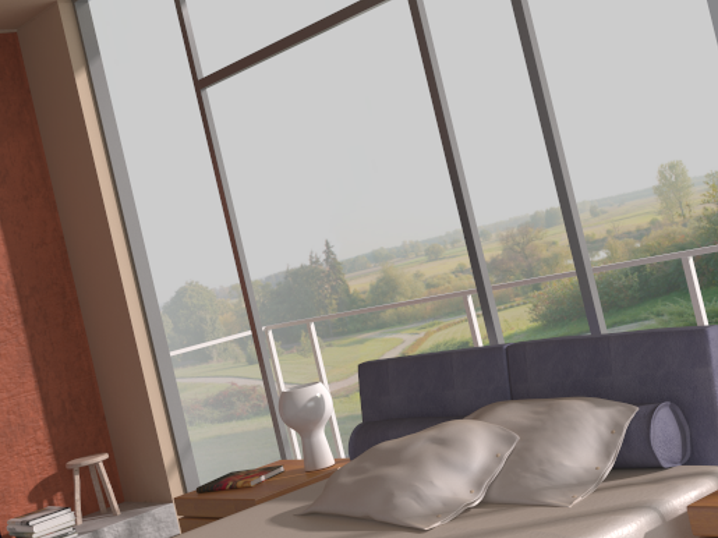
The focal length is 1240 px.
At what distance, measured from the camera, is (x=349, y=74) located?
23797 mm

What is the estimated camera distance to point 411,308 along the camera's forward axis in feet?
78.3

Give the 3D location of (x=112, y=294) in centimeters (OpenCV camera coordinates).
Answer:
(-140, 14, 705)

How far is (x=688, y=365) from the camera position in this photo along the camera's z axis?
12.0 feet

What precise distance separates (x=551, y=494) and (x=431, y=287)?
20341 mm

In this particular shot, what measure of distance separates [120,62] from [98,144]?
1751 centimetres

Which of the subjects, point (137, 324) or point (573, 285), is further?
point (573, 285)

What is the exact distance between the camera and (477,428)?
3.86 metres

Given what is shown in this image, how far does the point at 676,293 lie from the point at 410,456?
20.8 meters

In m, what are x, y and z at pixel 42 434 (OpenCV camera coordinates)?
(-1.81, 0.94, 7.14)

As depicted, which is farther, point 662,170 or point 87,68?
point 662,170

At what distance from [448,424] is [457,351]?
55 centimetres

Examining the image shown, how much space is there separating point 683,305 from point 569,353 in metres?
20.5

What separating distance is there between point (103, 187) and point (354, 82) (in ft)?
56.5

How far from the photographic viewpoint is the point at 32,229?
23.8 feet

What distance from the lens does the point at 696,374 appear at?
3.65 metres

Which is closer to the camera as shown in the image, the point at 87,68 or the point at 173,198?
the point at 87,68

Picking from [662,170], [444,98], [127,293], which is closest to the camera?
[444,98]

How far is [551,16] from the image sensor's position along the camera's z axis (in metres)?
23.7

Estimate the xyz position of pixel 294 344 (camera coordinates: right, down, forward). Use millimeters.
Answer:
(-1232, 1457, 23893)

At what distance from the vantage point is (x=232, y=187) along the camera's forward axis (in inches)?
939

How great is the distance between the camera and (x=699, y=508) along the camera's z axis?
3.13 metres

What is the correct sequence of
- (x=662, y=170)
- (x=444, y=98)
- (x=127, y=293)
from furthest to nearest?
(x=662, y=170) > (x=127, y=293) > (x=444, y=98)
